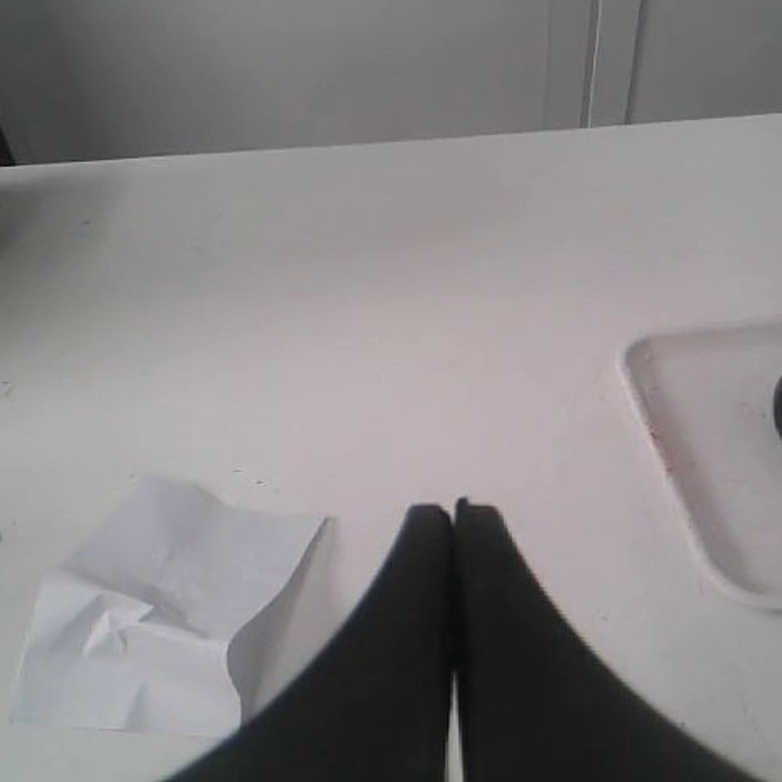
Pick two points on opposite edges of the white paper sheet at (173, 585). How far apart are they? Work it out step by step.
Physical span ≈ 12.5 cm
Endpoints: (138, 730), (197, 489)
Span in pixels = √((197 − 138)² + (730 − 489)²) = 248 px
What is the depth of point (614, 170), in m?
0.682
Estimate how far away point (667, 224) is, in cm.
62.5
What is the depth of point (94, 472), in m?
0.468
